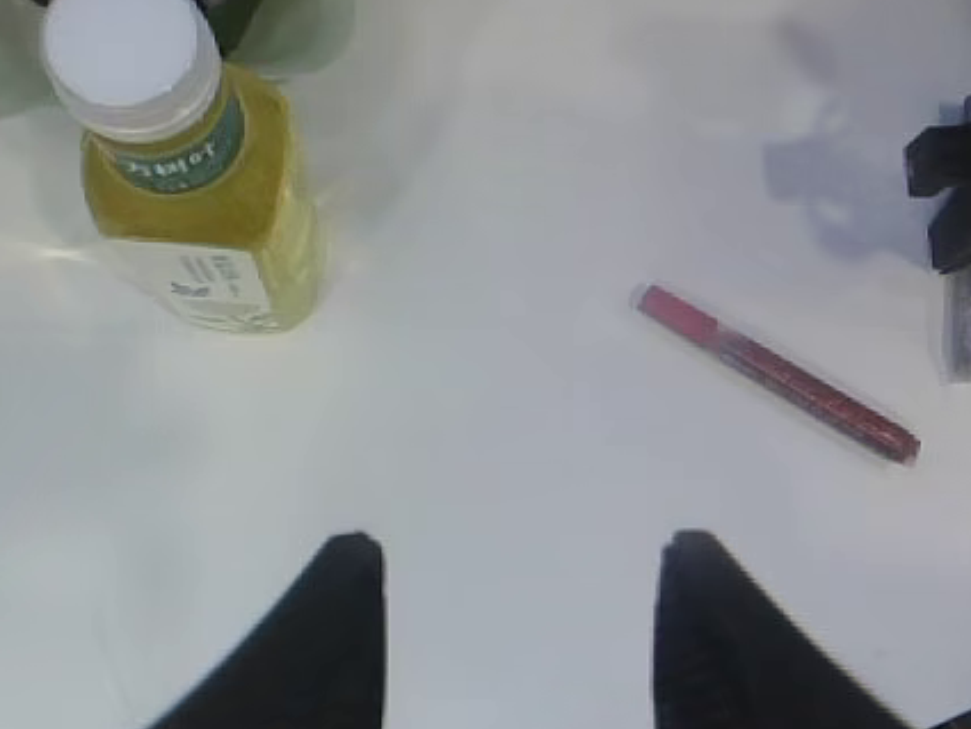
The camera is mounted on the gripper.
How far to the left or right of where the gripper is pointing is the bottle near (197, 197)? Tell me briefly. Something like 9.3 cm left.
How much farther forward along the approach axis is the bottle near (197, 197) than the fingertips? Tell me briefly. 21.9 cm more.
